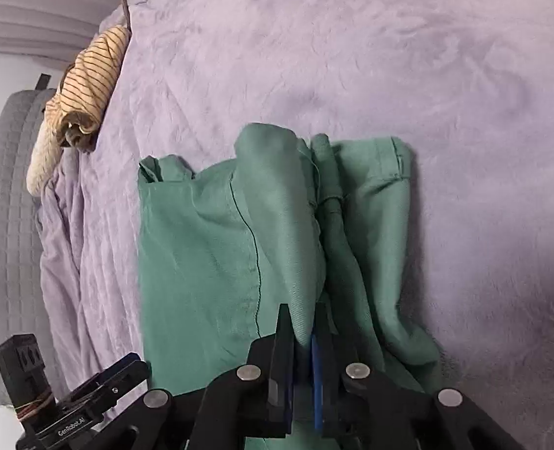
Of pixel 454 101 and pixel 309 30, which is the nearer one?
pixel 454 101

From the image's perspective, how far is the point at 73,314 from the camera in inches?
27.63

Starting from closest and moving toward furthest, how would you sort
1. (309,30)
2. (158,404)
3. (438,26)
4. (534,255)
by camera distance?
1. (158,404)
2. (534,255)
3. (438,26)
4. (309,30)

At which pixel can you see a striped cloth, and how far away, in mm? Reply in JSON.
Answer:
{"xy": [89, 80], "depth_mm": 612}

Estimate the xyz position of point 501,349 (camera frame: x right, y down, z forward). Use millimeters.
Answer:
(110, 61, 110)

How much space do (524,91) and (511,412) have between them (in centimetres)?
17.3

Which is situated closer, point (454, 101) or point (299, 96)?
point (454, 101)

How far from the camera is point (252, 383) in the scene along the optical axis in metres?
0.078

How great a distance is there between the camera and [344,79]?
0.197m

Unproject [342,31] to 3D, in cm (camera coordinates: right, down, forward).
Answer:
(4.7, -15.2, 19.7)

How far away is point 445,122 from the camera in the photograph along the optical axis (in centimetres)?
14.6

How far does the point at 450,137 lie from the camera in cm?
14.4

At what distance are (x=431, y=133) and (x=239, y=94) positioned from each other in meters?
0.191

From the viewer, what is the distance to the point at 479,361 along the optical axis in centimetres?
11.8

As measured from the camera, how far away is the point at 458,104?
0.462 feet

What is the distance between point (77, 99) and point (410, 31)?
0.789 meters

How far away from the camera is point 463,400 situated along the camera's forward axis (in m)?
0.060

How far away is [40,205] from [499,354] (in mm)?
1246

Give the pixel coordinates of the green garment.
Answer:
(209, 257)
